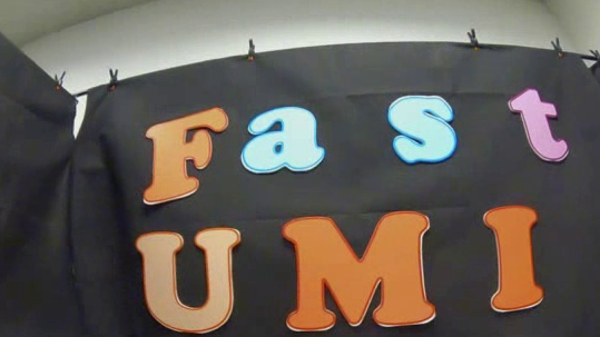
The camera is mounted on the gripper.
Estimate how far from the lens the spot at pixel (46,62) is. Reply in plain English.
The spot at pixel (46,62) sits about 6.9 feet away.
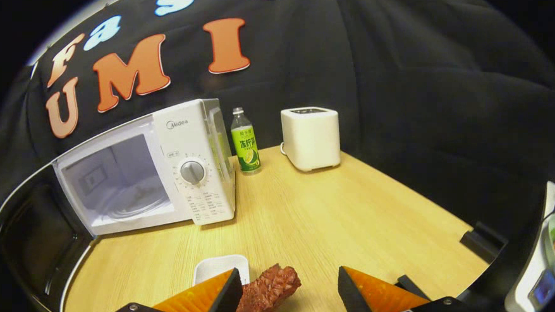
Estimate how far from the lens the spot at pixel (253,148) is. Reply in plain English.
The spot at pixel (253,148) sits about 1.8 feet away.
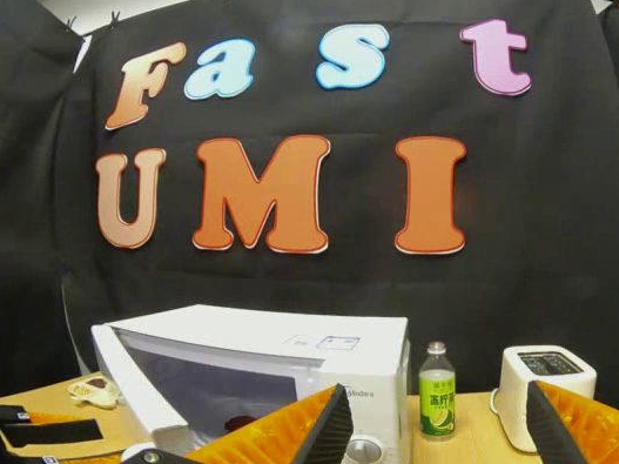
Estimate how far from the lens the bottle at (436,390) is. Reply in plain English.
The bottle at (436,390) sits about 1.8 feet away.
